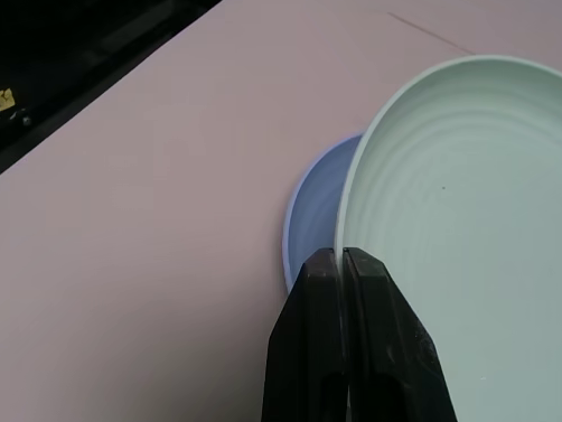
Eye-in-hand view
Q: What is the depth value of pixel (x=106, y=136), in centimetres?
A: 24.9 centimetres
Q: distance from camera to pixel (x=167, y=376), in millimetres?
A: 181 millimetres
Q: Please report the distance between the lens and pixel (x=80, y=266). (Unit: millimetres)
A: 201 millimetres
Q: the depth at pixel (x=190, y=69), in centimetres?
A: 29.4 centimetres
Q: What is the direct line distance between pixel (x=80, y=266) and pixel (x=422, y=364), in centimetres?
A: 17.0 centimetres
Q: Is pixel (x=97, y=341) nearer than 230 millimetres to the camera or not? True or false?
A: true
